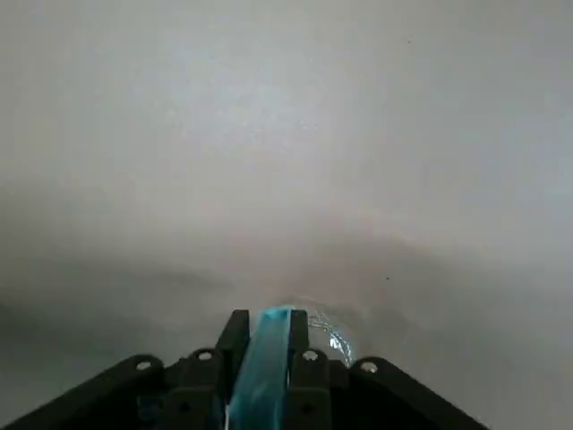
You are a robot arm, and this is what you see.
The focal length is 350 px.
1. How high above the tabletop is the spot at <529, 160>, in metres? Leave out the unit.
0.000
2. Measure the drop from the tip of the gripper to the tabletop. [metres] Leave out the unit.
0.107
